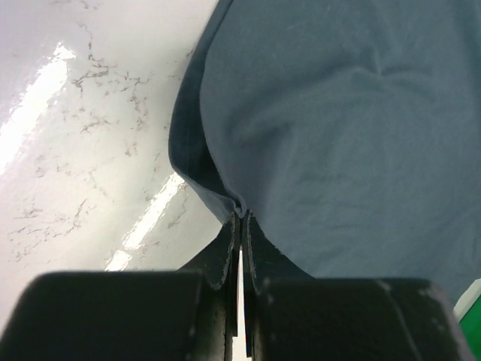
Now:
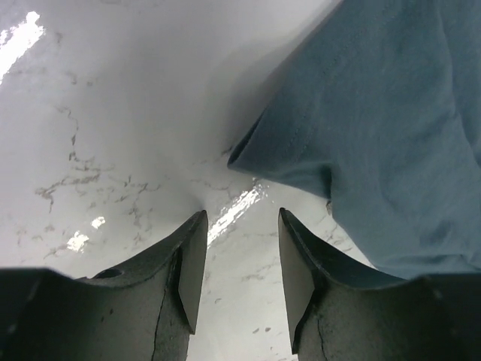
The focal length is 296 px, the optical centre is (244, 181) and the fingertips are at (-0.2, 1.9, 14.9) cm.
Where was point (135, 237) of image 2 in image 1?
[137, 120]
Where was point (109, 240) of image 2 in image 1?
[120, 121]
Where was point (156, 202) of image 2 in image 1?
[148, 92]
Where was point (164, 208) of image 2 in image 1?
[154, 97]
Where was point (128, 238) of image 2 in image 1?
[132, 121]
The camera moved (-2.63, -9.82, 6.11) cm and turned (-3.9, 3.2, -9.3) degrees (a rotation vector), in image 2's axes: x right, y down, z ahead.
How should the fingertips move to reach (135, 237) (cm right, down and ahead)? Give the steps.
Match in image 1: (137, 120)
Lens distortion: small
Corrected for the turn = (137, 120) rotated by (3.9, -3.2, 9.3) degrees = (129, 79)
Disparity in y = 79 - 237 = -158 px
Pixels from centre = 79 - 181 = -102 px
Depth = (focal length · move down - pixels from centre · move ahead) / disparity = (296 · (-9.82) - (-102) · 6.11) / (-158) = (-2906.72 - (-623.22)) / (-158) = -2283.5 / (-158) = 14.5 cm
Right of the camera = (x - centre x) · depth / focal length = (135 - 244) · 14.5 / 296 = -5.3 cm
Down from the camera = (y - centre y) · depth / focal length = (237 - 181) · 14.5 / 296 = 2.7 cm
From the fingertips = (right, down, depth) - fingertips = (-5.3, 2.7, 14.5) - (-0.2, 1.9, 14.9) = (-5.1, 0.8, -0.4) cm
Between the fingers? no
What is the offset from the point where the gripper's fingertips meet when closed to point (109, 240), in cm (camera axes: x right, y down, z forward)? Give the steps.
Match in image 1: (120, 121)
Lens distortion: small
Corrected for the turn = (120, 121) rotated by (3.9, -3.2, 9.3) degrees = (111, 76)
Disparity in y = 76 - 240 = -164 px
Pixels from centre = 76 - 181 = -105 px
Depth = (focal length · move down - pixels from centre · move ahead) / disparity = (296 · (-9.82) - (-105) · 6.11) / (-164) = (-2906.72 - (-641.55)) / (-164) = -2265.17 / (-164) = 13.8 cm
Right of the camera = (x - centre x) · depth / focal length = (109 - 244) · 13.8 / 296 = -6.3 cm
Down from the camera = (y - centre y) · depth / focal length = (240 - 181) · 13.8 / 296 = 2.8 cm
From the fingertips = (right, down, depth) - fingertips = (-6.3, 2.8, 13.8) - (-0.2, 1.9, 14.9) = (-6.1, 0.9, -1.1) cm
Between the fingers? no
